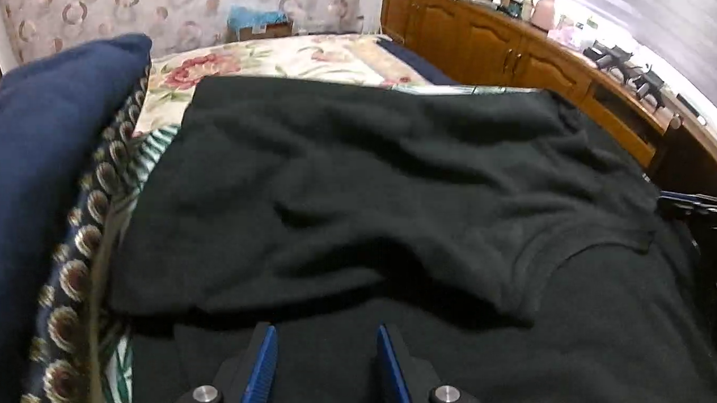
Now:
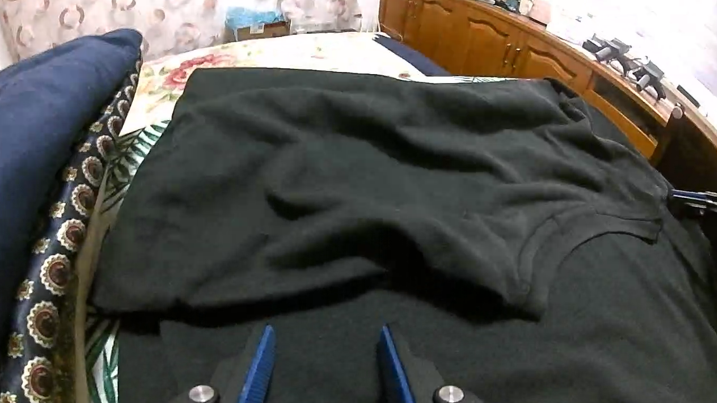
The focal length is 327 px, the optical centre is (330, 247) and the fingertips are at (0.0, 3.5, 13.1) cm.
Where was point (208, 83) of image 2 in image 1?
[216, 91]
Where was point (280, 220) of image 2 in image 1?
[287, 230]
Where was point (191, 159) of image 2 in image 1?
[202, 168]
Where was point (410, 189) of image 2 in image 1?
[411, 201]
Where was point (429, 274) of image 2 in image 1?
[427, 284]
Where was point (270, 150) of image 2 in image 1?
[278, 161]
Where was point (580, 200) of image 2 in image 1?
[574, 212]
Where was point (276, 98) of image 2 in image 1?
[283, 109]
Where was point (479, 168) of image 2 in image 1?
[477, 180]
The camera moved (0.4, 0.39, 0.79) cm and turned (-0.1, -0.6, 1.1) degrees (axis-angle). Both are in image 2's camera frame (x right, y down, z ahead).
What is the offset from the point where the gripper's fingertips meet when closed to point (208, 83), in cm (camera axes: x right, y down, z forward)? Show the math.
Same point in image 1: (216, 91)
Lens distortion: too large to triangulate
Depth by eye ≈ 18.9 cm
Right of the camera ≈ -8.2 cm
Down from the camera ≈ -11.0 cm
Offset = (right, down, depth) − fingertips = (-8.2, -11.0, 18.9) − (0.0, 3.5, 13.1) = (-8.2, -14.5, 5.8) cm
Is that point where the fingertips would close? no
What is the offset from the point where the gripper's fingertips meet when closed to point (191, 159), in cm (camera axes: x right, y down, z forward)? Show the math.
Same point in image 1: (202, 168)
Lens distortion: too large to triangulate
Depth by eye ≈ 15.0 cm
Right of the camera ≈ -7.0 cm
Down from the camera ≈ -4.4 cm
Offset = (right, down, depth) − fingertips = (-7.0, -4.4, 15.0) − (0.0, 3.5, 13.1) = (-7.0, -7.9, 1.9) cm
Is that point where the fingertips would close? no
